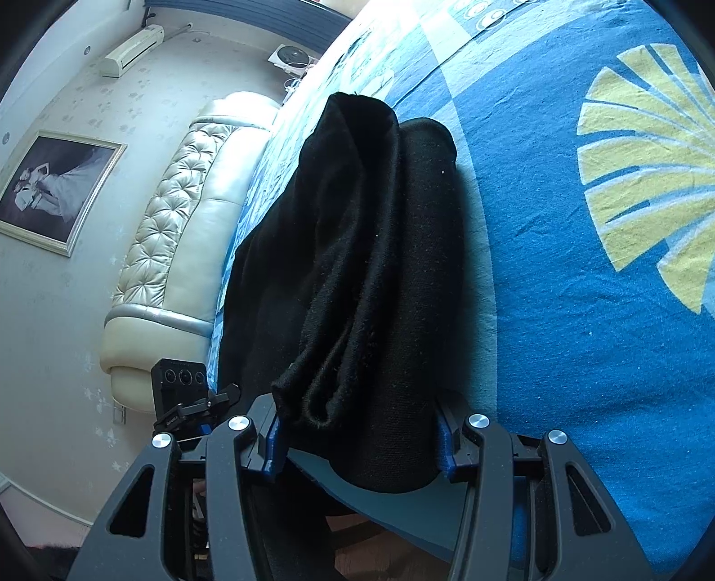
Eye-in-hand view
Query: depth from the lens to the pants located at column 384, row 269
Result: The camera is 9.3 cm from the pants located at column 384, row 269.
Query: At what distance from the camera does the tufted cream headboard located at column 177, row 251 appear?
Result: The camera is 109.1 cm from the tufted cream headboard located at column 177, row 251.
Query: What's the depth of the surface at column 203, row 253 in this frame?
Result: 114.0 cm from the camera.
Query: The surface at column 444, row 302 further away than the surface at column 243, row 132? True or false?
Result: false
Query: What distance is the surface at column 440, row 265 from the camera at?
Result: About 9.1 cm from the camera.
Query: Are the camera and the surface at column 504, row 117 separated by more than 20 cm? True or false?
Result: false
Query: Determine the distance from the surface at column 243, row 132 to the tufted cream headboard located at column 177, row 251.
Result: About 86.1 cm apart.
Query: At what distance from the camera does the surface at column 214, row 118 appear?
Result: 134.4 cm or so.
